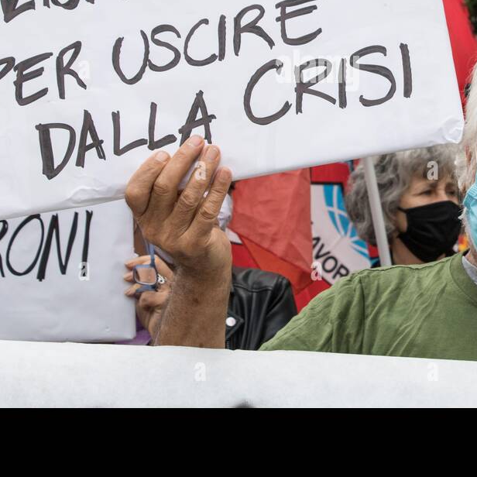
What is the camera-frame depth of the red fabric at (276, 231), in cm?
310.4
